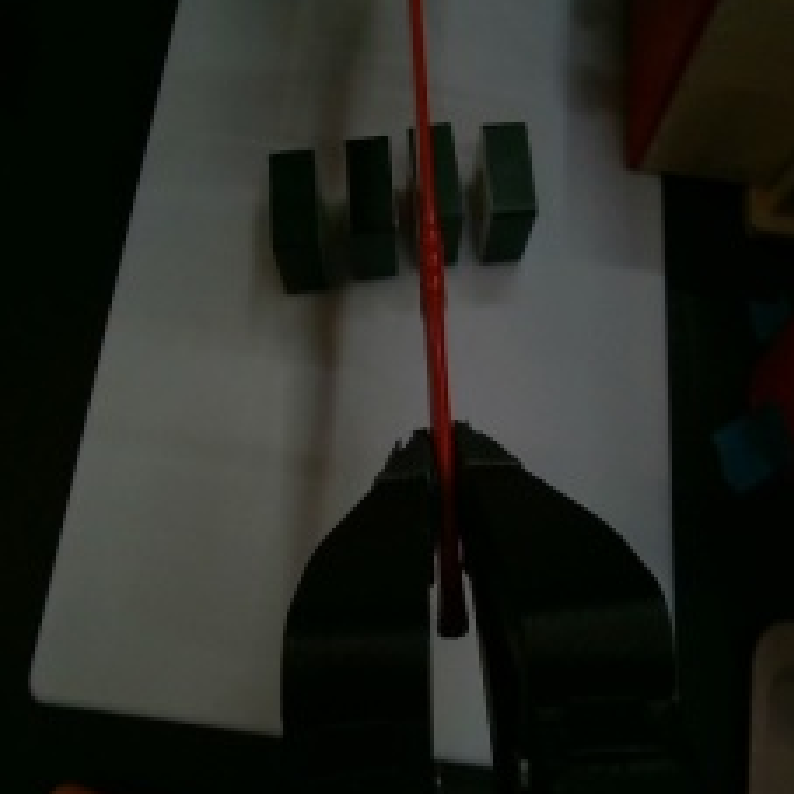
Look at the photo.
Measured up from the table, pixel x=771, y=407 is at 1.7 cm.
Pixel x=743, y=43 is 7.6 cm above the table.
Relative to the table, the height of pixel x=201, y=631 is 0.0 cm.
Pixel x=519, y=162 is 3.9 cm above the table.
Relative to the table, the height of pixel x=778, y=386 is 2.4 cm.
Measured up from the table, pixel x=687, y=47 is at 6.8 cm.
